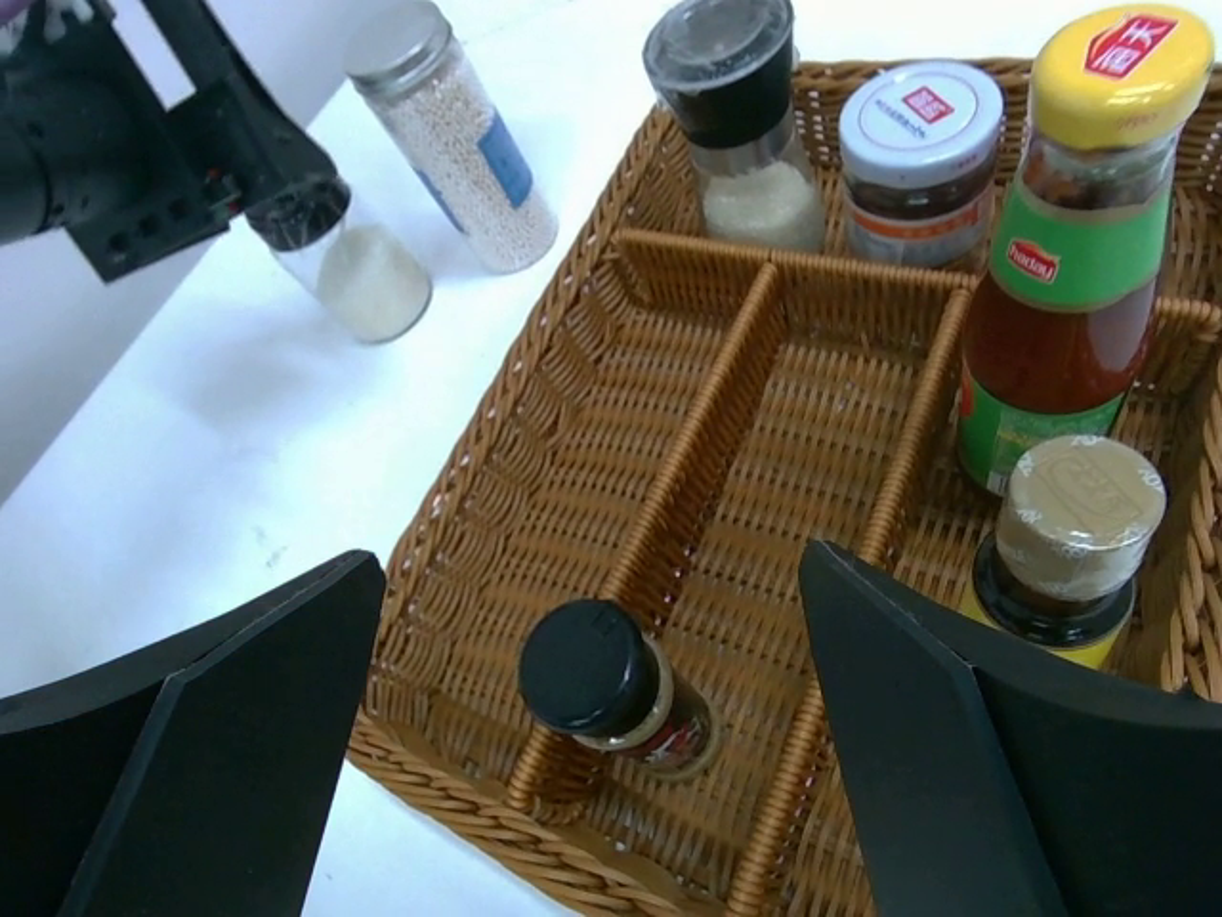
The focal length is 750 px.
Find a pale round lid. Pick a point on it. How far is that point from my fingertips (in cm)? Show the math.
Where the fingertips would meet: pixel (589, 562), depth ≈ 14.9 cm
Pale round lid: pixel (923, 123), depth ≈ 29.3 cm
Ahead = object depth − fingertip depth = 29.3 − 14.9 = 14.4 cm
Right of the fingertips ≈ 12.7 cm
Down from the fingertips ≈ -15.4 cm
Total distance = √(ahead² + right² + down²) = √(14.4² + 12.7² + (-15.4)²) = 24.6 cm
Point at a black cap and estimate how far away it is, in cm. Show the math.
Pixel: (587, 667)
Edge pixels: (520, 668), (657, 668)
Span in pixels = 657 − 520 = 137 px
Real span ≈ 4.2 cm
Distance = focal length × real span ÷ span in pixels = 750 × 4.2 ÷ 137 = 23.0 cm
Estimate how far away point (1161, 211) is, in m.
0.18
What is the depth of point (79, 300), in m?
0.62
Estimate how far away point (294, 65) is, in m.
0.72
